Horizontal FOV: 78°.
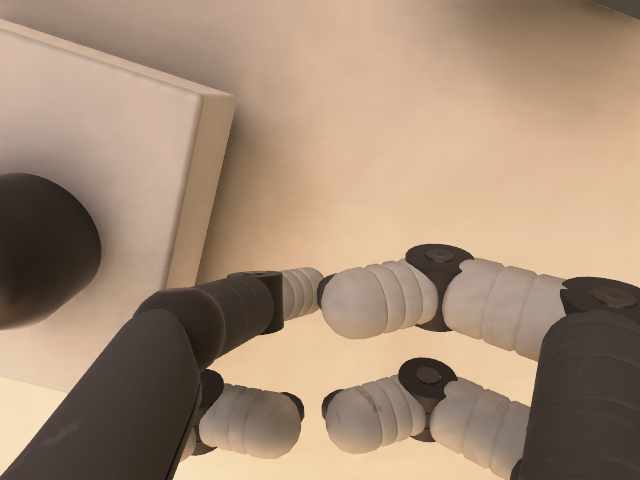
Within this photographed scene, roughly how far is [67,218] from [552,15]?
17.6 centimetres

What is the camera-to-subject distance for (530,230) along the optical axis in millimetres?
172

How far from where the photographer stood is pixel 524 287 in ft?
0.26

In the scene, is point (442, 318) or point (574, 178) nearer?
point (442, 318)

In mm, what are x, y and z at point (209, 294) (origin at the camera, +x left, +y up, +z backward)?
(24, -12, -87)

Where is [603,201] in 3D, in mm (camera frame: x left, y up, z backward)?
(-121, 16, -168)

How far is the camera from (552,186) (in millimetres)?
166

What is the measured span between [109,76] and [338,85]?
83mm

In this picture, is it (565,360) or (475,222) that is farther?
(475,222)

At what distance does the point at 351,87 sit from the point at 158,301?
0.11 m

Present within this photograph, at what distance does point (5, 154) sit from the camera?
108 mm

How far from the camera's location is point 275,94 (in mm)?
155

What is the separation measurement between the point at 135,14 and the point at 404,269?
0.454 ft

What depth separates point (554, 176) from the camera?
16.4cm

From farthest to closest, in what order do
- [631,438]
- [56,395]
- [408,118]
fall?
[56,395] > [408,118] > [631,438]

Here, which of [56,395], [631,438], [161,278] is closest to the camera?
[631,438]

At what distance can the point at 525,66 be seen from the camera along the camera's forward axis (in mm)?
151

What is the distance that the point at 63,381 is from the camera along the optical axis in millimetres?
133

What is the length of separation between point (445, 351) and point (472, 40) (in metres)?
0.14

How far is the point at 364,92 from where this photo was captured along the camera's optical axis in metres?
0.15

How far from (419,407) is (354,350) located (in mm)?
92

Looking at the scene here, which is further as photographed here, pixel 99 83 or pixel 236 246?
pixel 236 246

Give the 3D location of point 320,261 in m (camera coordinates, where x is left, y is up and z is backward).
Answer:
(0.000, -0.010, -0.178)
